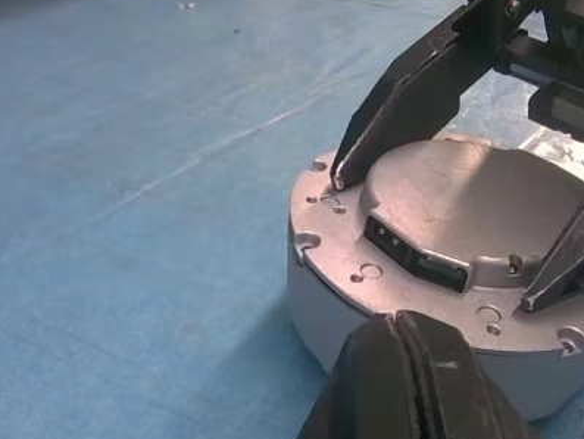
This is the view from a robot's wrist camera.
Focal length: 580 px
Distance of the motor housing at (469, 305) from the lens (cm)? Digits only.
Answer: 12.6
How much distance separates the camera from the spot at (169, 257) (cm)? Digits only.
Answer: 20.3
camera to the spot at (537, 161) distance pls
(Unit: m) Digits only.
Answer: 0.162
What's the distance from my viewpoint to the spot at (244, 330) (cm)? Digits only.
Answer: 17.3
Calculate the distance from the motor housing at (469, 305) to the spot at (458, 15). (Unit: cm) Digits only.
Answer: 9.0
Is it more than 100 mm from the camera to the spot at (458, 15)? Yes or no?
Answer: yes
